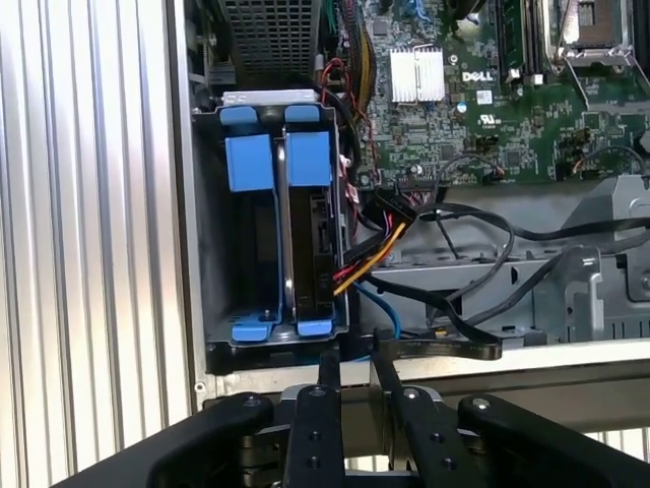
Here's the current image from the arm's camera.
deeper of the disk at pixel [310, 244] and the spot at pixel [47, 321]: spot at pixel [47, 321]
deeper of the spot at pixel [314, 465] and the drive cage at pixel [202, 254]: drive cage at pixel [202, 254]
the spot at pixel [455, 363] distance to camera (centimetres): 19
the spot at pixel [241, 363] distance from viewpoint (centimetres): 19
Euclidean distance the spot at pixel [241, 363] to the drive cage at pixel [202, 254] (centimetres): 6
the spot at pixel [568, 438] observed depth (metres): 0.09
